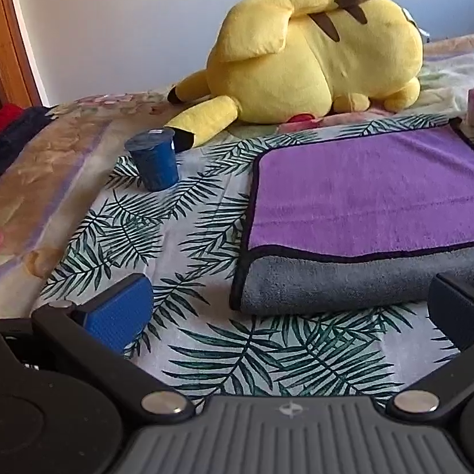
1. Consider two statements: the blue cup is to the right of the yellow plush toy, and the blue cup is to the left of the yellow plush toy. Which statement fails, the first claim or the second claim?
The first claim.
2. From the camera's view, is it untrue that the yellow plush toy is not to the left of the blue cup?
No.
